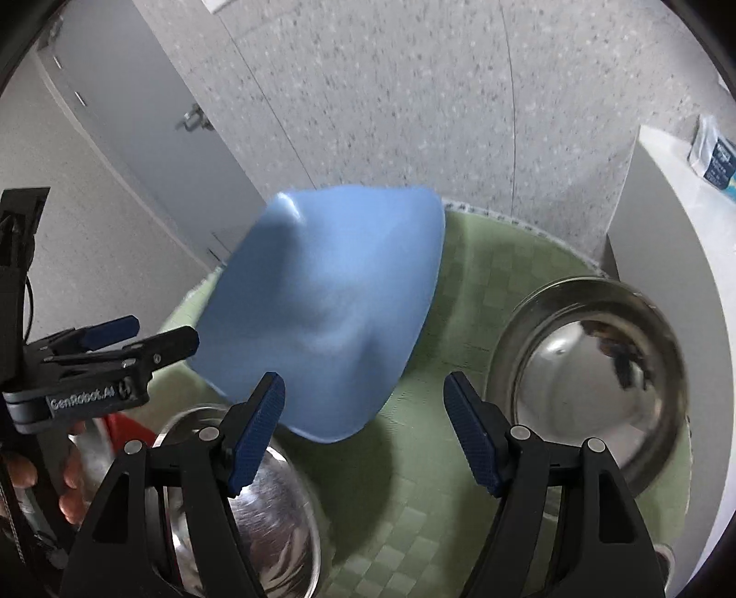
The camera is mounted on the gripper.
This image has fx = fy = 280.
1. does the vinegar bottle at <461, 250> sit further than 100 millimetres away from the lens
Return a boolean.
This photo doesn't show any vinegar bottle.
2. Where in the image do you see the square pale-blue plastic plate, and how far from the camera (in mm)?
<331, 317>, 214 millimetres
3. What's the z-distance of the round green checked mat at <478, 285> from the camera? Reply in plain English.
Somewhere near 195 millimetres.
